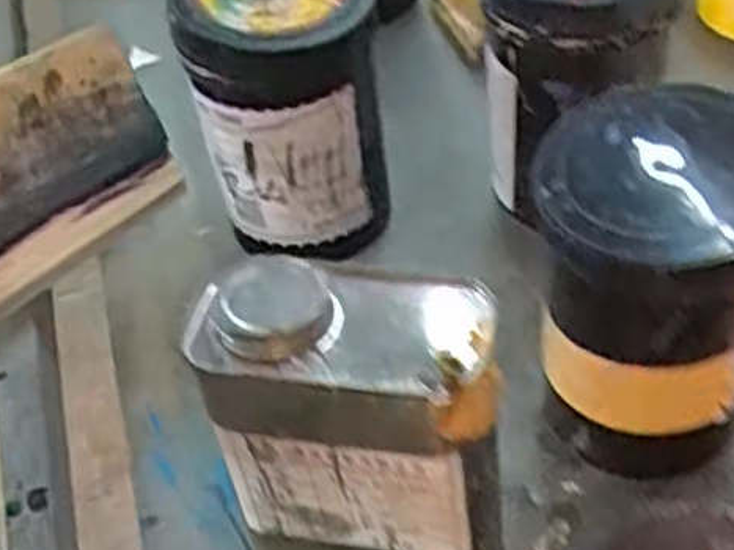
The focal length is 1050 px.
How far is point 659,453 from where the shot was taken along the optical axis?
1.718ft

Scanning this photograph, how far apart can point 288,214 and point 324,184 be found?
0.092 ft

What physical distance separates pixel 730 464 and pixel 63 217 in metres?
0.402

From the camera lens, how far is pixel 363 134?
0.605 meters

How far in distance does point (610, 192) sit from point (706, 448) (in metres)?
0.172

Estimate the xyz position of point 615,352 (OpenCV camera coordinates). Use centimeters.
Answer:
(11.3, 3.5, 46.9)

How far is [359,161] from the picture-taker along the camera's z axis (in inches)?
24.28

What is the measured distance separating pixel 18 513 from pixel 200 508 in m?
0.094

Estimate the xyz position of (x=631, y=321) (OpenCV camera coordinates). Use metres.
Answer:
(0.115, 0.020, 0.448)

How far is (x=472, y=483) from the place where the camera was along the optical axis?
39.6 centimetres

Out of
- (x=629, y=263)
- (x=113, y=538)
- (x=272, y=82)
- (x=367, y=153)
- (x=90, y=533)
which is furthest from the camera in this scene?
(x=113, y=538)

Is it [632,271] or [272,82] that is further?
[272,82]

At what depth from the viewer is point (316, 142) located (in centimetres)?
59.0

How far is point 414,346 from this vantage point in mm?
374

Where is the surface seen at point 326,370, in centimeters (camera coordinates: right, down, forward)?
(-1.4, 3.3, 37.0)

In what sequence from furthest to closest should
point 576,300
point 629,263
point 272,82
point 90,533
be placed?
point 90,533, point 272,82, point 576,300, point 629,263

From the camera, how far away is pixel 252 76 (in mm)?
539

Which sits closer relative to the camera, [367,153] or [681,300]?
[681,300]

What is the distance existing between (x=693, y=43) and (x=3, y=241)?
0.518 m

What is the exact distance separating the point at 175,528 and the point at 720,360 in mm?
279

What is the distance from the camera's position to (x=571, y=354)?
479 millimetres

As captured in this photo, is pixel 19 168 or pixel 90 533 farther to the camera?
pixel 90 533

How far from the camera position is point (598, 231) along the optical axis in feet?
1.393
